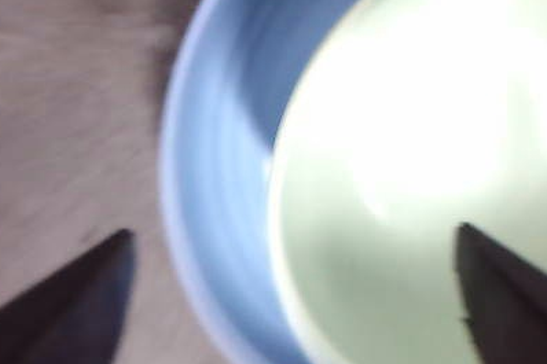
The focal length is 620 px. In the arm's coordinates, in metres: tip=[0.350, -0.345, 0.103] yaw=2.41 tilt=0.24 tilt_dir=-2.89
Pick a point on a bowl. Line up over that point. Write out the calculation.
Bowl: at (509, 162)
Going straight down, the gripper lands at: (286, 199)
Gap right in the picture ≈ 0.079 m
Gap up in the picture ≈ -0.007 m (measured in the arm's xy plane; from this camera angle, the point appears above the landing spot)
Picture right, in the arm's axes = (cos(yaw), sin(yaw)) = (cos(2.41), sin(2.41)) = (-0.744, 0.668)
Picture up, in the arm's axes = (-sin(yaw), cos(yaw)) = (-0.668, -0.744)
Move = gap right × picture right + gap up × picture up = 0.079 × (-0.744, 0.668) + (-0.007) × (-0.668, -0.744) = (-0.054, 0.058) m
Goal = tip + move = (0.350, -0.345) + (-0.054, 0.058) = (0.296, -0.287) m
Distance to move = √((-0.054)² + 0.058²) = 0.079 m
Lined up before the move (within 0.02 m)? 0.079 ≥ 0.02, so no
